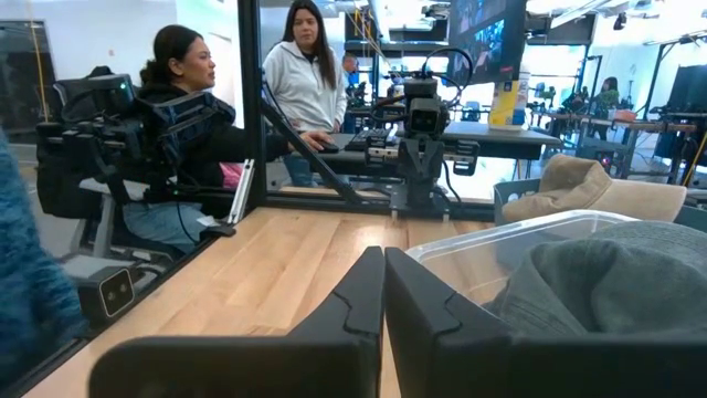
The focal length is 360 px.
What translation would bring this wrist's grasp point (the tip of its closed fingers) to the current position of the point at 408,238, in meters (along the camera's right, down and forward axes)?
(0.095, 0.050, 0.551)

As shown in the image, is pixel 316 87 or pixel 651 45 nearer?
pixel 316 87

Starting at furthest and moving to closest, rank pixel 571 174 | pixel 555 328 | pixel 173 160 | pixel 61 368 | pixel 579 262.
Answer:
pixel 173 160 → pixel 571 174 → pixel 61 368 → pixel 579 262 → pixel 555 328

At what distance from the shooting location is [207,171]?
92.1cm

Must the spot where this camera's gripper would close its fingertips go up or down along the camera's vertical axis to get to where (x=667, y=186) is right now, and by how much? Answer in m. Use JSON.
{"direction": "up", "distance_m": 0.037}

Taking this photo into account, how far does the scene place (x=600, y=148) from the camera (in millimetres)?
4299

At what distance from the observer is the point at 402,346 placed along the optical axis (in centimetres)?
8.3

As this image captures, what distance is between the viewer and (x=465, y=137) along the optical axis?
3.419 ft

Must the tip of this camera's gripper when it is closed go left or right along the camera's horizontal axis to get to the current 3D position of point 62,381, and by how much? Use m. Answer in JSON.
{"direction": "left", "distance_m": 0.276}

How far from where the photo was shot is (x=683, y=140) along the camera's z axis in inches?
156.48

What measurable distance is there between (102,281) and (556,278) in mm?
433

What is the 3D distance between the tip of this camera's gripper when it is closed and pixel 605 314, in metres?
0.171

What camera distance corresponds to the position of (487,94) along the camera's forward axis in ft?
4.259

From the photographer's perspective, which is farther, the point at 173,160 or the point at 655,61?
the point at 655,61

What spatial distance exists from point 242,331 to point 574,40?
587.7 centimetres

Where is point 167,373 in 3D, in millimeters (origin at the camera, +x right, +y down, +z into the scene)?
(-18, 17, 36)

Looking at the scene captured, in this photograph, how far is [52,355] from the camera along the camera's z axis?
35.0 cm

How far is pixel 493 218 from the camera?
75.7 cm

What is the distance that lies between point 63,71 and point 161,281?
498.4 centimetres

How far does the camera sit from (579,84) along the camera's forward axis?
4690 mm

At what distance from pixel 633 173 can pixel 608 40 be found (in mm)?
1809

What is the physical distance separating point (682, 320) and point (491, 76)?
1.010 m

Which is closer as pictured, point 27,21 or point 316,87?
point 316,87

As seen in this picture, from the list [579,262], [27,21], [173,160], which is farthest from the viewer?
[27,21]

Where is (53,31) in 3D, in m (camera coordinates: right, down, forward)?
(-3.338, -1.906, 3.994)

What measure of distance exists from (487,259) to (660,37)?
226.55 inches

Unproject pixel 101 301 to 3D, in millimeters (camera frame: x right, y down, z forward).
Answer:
(-270, 108, 384)
